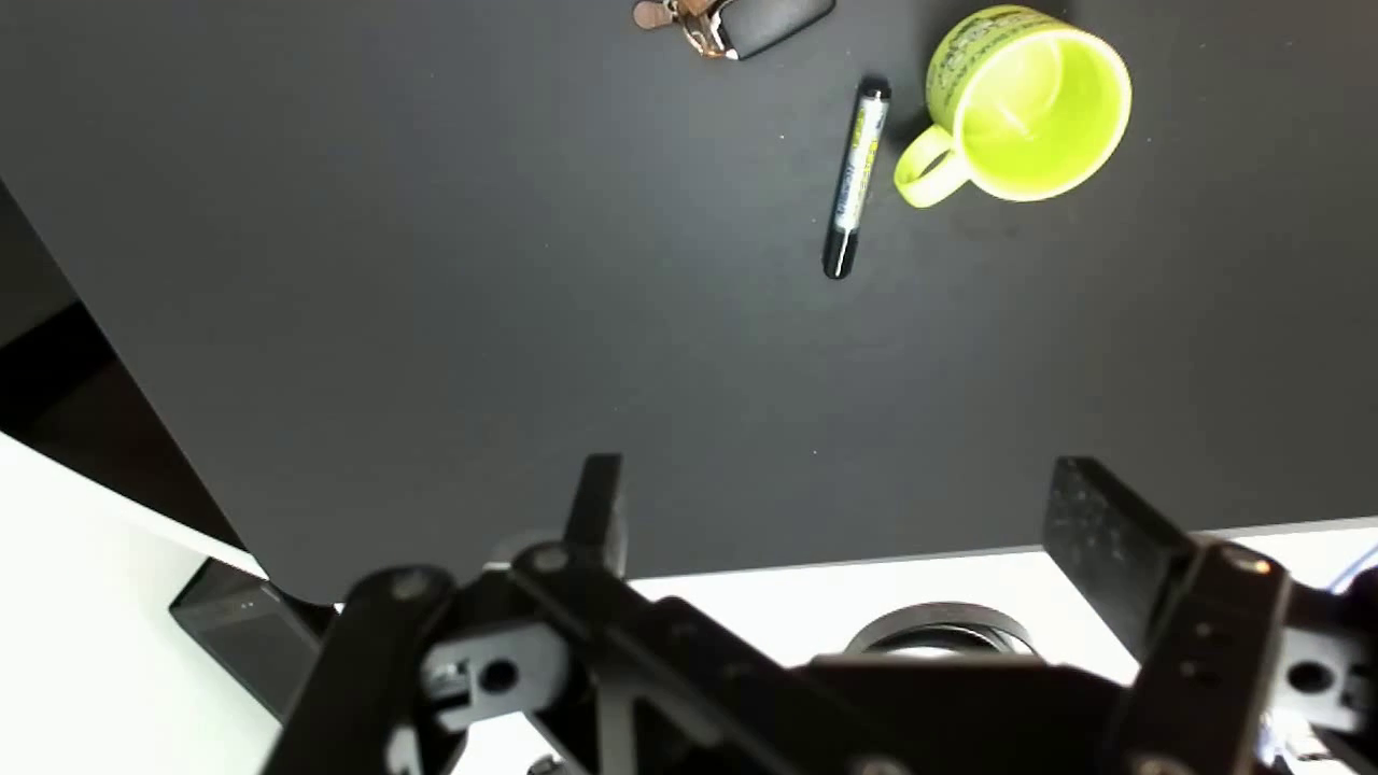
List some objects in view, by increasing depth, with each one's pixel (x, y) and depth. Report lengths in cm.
- yellow-green mug: [1024, 103], 48.6 cm
- black round object: [957, 628], 75.2 cm

